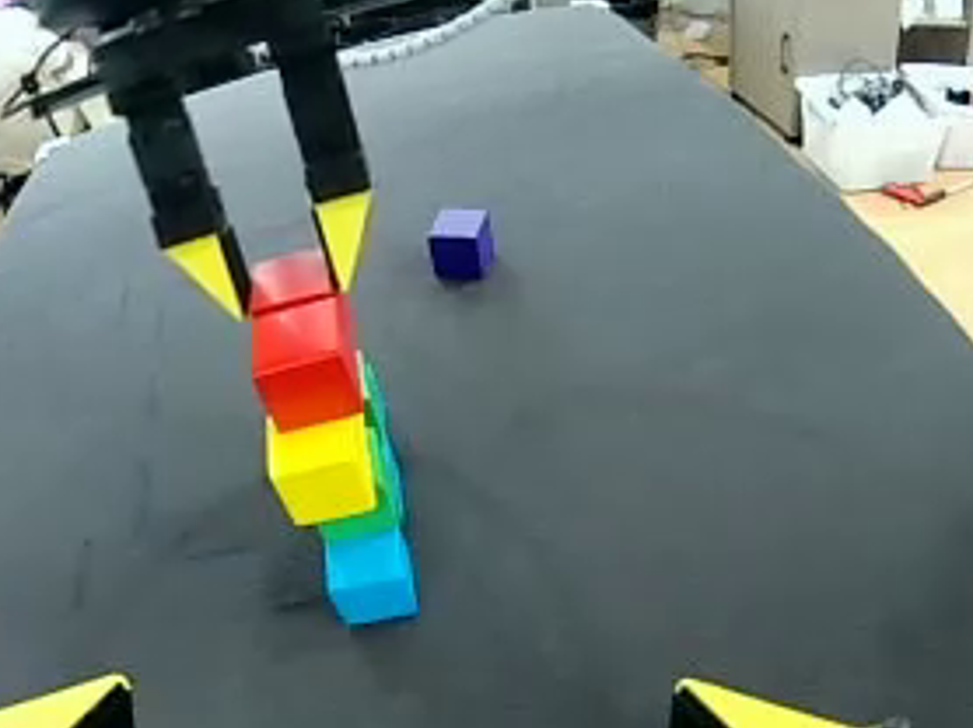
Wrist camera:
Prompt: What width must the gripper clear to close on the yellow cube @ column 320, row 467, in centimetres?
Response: 3.4cm

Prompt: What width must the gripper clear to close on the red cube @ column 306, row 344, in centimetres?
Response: 3.4cm

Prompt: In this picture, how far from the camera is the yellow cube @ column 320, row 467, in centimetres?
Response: 24.4cm

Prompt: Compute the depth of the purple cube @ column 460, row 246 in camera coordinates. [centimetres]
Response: 41.9cm

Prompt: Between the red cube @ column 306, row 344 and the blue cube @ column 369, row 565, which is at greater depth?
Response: the blue cube

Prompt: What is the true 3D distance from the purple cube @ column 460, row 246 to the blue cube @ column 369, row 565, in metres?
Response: 0.215m

